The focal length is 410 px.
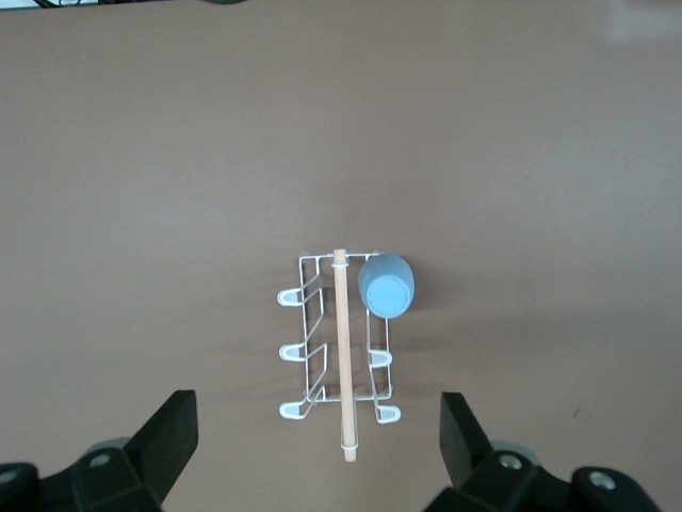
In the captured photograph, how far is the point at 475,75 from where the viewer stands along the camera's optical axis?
0.63 metres

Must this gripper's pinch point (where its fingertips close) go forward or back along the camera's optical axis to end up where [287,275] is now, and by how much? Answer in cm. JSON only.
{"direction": "forward", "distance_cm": 48.7}

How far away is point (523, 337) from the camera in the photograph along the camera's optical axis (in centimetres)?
64.8

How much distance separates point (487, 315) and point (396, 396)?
192mm

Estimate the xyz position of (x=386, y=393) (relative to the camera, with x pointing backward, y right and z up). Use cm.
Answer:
(-65.6, 6.7, -21.1)

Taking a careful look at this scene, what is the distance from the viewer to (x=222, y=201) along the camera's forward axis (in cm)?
64.7

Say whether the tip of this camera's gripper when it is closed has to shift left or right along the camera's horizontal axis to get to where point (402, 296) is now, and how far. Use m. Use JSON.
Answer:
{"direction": "right", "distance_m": 0.078}

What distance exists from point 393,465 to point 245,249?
1.381ft

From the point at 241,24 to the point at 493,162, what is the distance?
1.457ft

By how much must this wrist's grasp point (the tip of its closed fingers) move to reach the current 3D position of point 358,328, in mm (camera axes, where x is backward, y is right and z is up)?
(-489, 33, -44)

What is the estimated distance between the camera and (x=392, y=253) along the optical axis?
64.5 centimetres

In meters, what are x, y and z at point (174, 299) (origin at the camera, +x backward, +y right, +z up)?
(-0.656, -0.271, -0.061)

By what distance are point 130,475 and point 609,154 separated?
28.93 inches

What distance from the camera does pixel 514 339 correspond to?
649 millimetres

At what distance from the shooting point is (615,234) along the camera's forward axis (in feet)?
2.09

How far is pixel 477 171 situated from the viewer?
0.64 meters

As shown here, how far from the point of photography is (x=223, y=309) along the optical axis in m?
0.66

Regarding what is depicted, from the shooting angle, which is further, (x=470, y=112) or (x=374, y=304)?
(x=470, y=112)

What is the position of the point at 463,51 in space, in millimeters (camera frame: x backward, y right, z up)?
(-627, 181, 319)

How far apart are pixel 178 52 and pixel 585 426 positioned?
34.25 inches

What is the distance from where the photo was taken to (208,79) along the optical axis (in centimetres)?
63.7

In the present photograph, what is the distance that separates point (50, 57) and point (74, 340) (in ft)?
1.47

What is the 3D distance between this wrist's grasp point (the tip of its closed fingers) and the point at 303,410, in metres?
0.53

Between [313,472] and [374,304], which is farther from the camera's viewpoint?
[313,472]

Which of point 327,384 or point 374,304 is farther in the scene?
point 327,384
